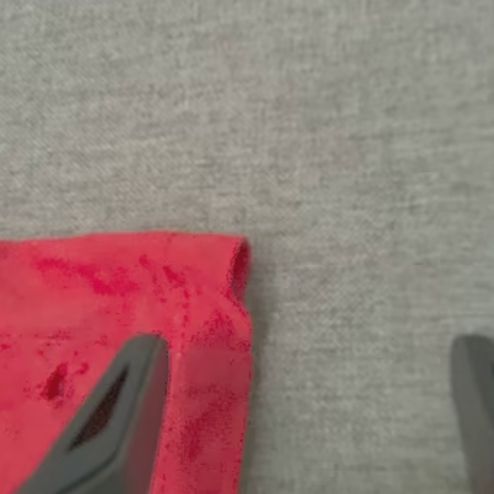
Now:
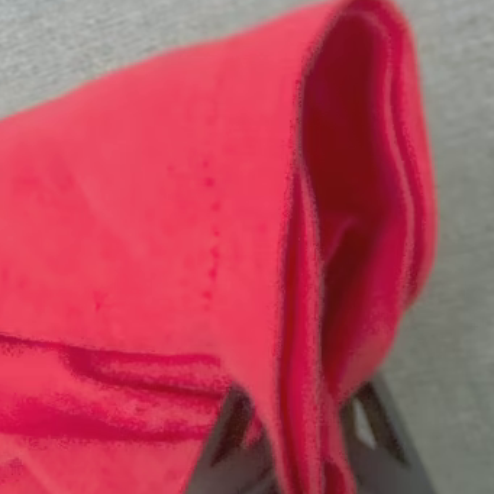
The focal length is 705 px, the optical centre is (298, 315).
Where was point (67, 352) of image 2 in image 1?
out of view
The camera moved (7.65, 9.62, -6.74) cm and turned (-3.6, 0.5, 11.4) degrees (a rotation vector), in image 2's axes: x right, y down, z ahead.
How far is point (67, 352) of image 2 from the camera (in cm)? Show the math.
In image 1: out of view, so can't triangulate
Depth by eye ≈ 15.8 cm
